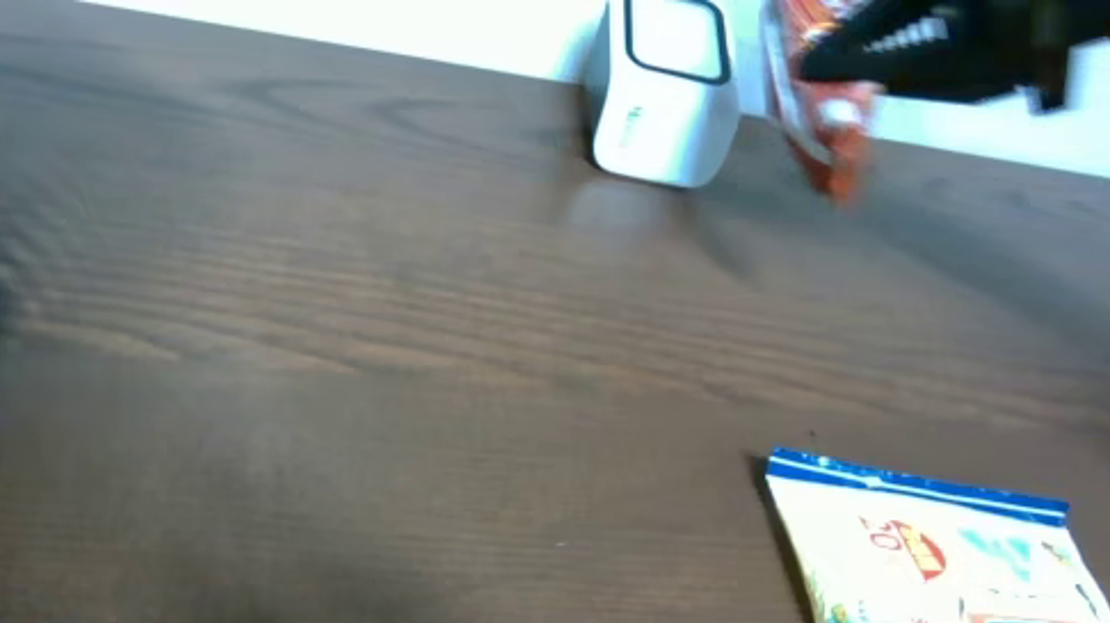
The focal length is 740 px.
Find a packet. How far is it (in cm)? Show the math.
Position in the image: (818, 110)
Edges: (768, 104), (872, 96)
Apparent span = √((872 − 768)² + (104 − 96)²) = 104 px
Physical span ≈ 4.7 cm
Distance = focal length × physical span / apparent span = 740 × 4.7 / 104 = 33.4 cm
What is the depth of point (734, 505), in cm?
31.4
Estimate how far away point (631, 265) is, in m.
0.421
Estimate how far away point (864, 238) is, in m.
0.511
